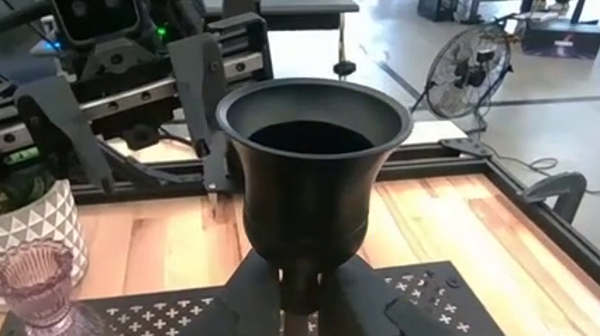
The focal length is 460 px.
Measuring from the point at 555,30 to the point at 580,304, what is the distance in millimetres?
4092

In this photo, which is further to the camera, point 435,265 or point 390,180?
point 390,180

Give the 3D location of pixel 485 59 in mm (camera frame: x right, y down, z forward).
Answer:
(1011, -597, 2670)

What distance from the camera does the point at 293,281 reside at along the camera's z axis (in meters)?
0.090

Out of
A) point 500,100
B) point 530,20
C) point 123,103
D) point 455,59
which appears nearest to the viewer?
point 123,103

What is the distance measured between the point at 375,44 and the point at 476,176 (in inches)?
144.87

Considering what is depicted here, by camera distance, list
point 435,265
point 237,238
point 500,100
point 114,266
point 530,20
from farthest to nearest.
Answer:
point 530,20 → point 500,100 → point 237,238 → point 114,266 → point 435,265

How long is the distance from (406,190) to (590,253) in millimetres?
229

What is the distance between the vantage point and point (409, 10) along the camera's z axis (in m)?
5.292

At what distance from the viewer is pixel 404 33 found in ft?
14.876

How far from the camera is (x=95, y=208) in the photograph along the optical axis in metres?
0.611

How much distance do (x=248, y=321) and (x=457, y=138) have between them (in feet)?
2.521

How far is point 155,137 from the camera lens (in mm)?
284

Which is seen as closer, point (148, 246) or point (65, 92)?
point (65, 92)

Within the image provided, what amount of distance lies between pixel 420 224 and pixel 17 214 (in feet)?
1.558

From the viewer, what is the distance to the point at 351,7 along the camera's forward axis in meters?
1.095

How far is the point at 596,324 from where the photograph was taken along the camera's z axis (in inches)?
19.18

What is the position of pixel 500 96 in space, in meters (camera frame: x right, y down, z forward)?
(1.345, -0.483, 3.278)

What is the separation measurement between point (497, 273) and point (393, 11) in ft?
16.876

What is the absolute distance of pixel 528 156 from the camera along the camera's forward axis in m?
2.572

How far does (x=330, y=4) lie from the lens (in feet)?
3.586

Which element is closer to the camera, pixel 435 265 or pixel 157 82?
pixel 157 82

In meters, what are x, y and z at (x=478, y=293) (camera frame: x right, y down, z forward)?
(0.192, 0.137, 0.515)
